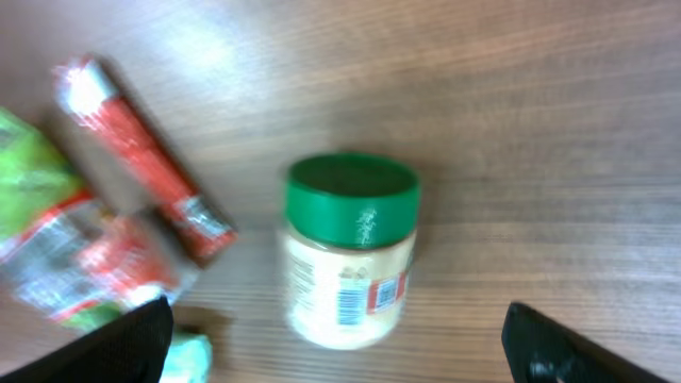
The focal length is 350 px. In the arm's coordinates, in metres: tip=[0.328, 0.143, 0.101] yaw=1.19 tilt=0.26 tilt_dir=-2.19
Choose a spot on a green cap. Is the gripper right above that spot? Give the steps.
Green cap: at (353, 190)
Going straight down, the gripper lands at: (371, 227)
Error right in the image ≈ -0.009 m
Error up in the image ≈ 0.012 m
Image right, in the arm's axes = (cos(yaw), sin(yaw)) = (cos(1.19), sin(1.19)) = (0.372, 0.928)
Image up, in the arm's axes = (-sin(yaw), cos(yaw)) = (-0.928, 0.372)
Move = error right × image right + error up × image up = -0.009 × (0.372, 0.928) + 0.012 × (-0.928, 0.372) = (-0.014, -0.004) m
Target = tip + move = (0.328, 0.143) + (-0.014, -0.004) = (0.314, 0.139) m
Length of the move = √((-0.014)² + (-0.004)²) = 0.015 m
Lined up (within 0.02 m)? 0.015 < 0.02, so yes
